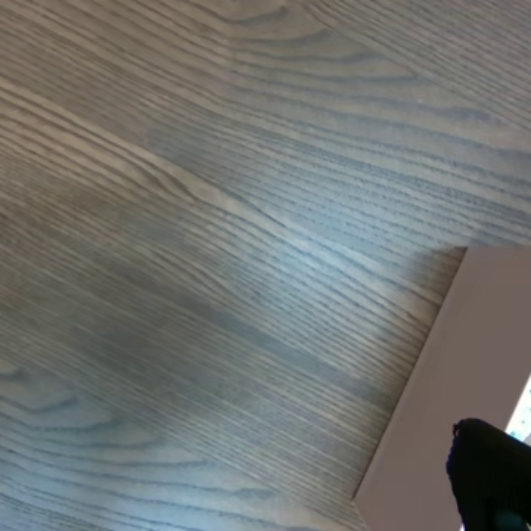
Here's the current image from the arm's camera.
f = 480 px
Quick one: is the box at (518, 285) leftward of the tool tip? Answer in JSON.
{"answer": false}
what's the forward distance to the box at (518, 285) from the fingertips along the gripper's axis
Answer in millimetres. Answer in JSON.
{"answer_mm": 146}
